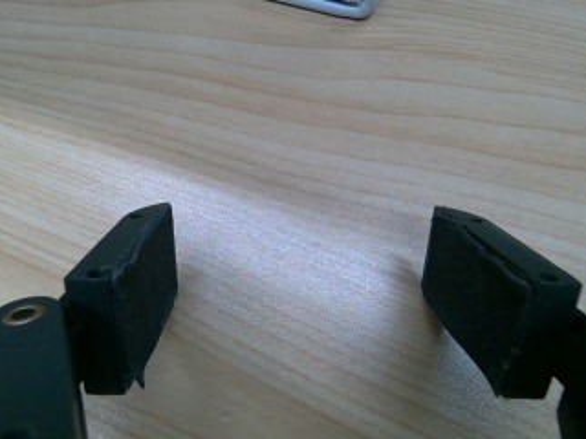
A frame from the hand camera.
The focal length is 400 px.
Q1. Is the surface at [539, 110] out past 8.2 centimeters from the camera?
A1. Yep.

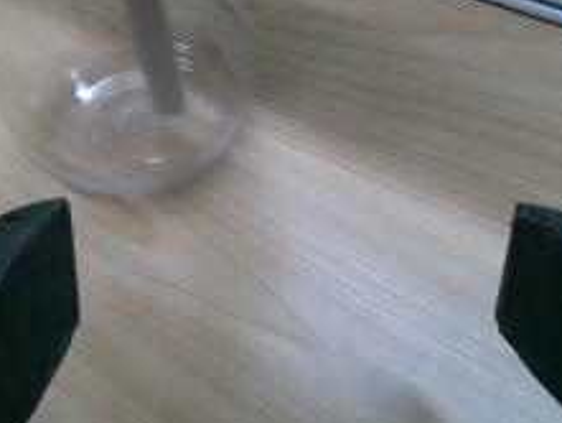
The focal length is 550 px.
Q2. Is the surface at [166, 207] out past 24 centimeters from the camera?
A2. Nope.

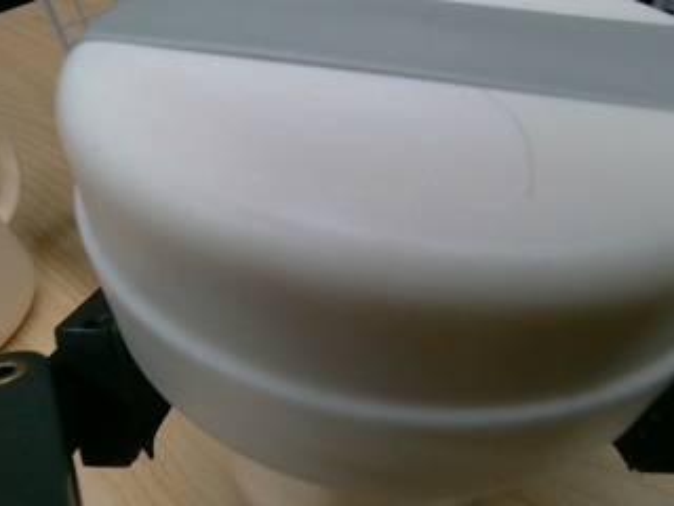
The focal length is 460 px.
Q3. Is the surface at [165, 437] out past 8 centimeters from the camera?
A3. Yep.

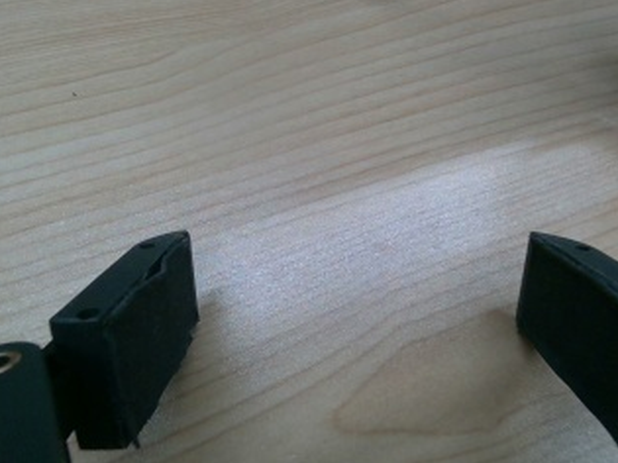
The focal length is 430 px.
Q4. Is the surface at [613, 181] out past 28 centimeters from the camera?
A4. Nope.

